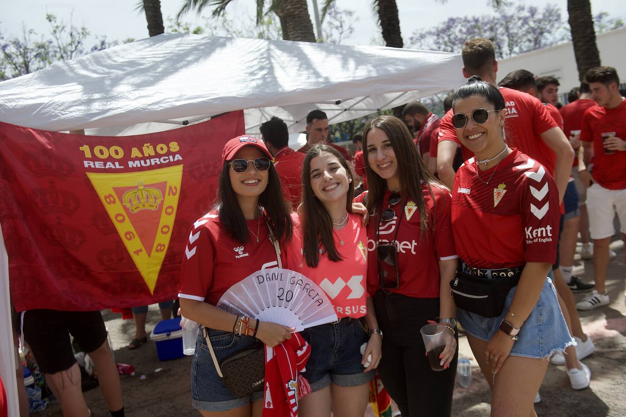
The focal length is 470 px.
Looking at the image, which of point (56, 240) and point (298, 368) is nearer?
point (298, 368)

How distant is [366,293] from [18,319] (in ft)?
8.66

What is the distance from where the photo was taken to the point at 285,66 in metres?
4.39

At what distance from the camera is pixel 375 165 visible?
2602 millimetres

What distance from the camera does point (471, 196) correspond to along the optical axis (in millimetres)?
2279

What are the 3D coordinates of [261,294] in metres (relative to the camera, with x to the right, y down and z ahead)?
(-0.25, 0.42, 2.33)

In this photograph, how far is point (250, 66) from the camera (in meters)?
4.38

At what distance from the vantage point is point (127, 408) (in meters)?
4.33

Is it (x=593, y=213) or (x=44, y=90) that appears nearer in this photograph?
(x=44, y=90)

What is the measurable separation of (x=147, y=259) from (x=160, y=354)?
1.92 metres

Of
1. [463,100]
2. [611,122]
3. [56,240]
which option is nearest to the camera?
[463,100]

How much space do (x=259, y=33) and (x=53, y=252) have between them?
24182 millimetres

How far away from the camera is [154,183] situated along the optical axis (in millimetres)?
3816

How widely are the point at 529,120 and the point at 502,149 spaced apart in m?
1.20

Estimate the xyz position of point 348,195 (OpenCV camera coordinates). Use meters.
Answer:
(0.20, -0.07, 2.71)

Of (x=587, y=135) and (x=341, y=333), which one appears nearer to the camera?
(x=341, y=333)

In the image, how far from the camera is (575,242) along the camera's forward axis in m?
5.25

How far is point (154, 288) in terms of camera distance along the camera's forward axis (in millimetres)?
3836

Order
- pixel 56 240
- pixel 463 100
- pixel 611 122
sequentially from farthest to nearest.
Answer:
pixel 611 122
pixel 56 240
pixel 463 100

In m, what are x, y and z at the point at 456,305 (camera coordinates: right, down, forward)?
(0.71, 0.48, 2.34)

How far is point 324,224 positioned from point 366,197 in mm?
402

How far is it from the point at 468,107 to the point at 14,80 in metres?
3.85

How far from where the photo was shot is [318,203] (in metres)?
2.62
